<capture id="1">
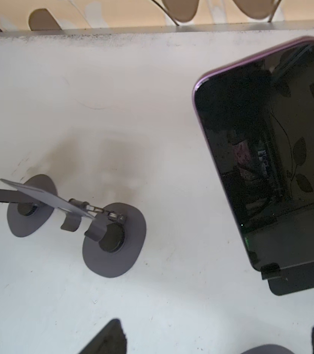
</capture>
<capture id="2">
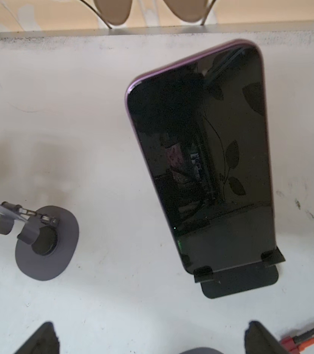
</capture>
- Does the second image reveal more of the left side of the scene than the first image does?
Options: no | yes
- no
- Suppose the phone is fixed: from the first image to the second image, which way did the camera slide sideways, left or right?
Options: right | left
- right
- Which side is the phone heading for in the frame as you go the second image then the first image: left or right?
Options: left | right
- right
